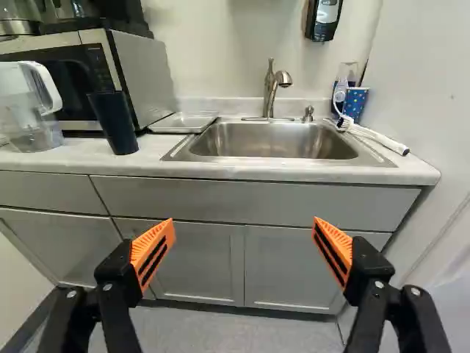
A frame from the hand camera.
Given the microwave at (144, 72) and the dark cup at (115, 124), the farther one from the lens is the microwave.
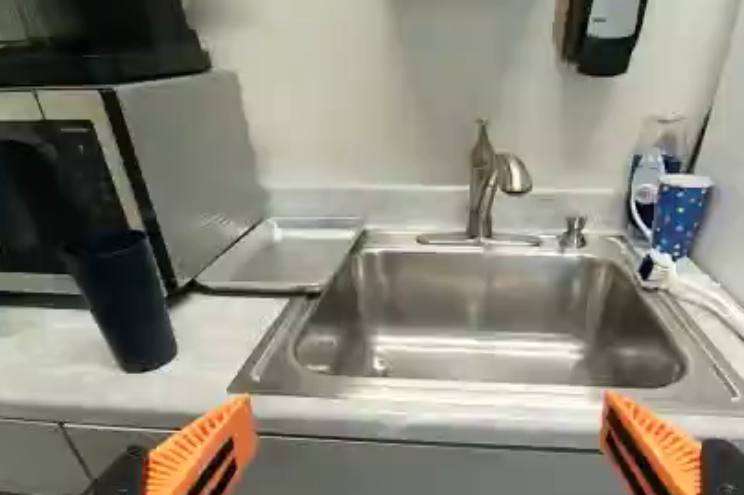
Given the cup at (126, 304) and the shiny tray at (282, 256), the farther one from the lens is the shiny tray.
